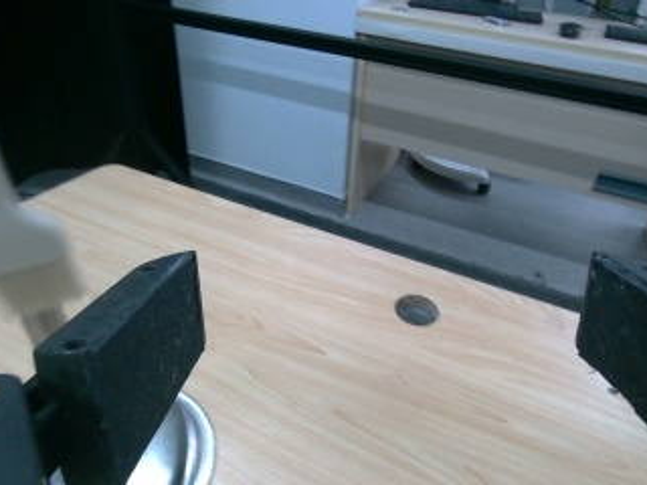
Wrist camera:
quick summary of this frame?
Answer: A wrist-camera view between two black gripper fingers over a table, with a round metal item and a blurry white bristled object at the left and another desk behind.
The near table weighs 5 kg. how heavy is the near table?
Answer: The near table weighs 5 kg.
What is the distance between the camera and pixel (302, 399)? No need to be exact.
Answer: 390 millimetres
Which is at a greater distance from the camera, pixel (334, 100) or pixel (528, 364)?
Answer: Pixel (334, 100)
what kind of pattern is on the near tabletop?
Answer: It has a light wood-grain pattern.
Please verify whether the lens is less than 1000 millimetres from pixel (605, 205). Reply YES or NO.
Answer: NO
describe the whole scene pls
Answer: Two dark gripper jaws frame a wooden table that has a round hole in it, with part of a shiny metal dish-like object at the lower left and a blurred white object with bristles above it. Behind the table, a dark bar crosses the view in front of another desk with some dark items on top. The floor beyond is grey, and part of a chair base shows under the far desk.
Is the point at (3, 233) farther from the camera than pixel (136, 370), or is it the other way around?
Answer: The point at (3, 233)
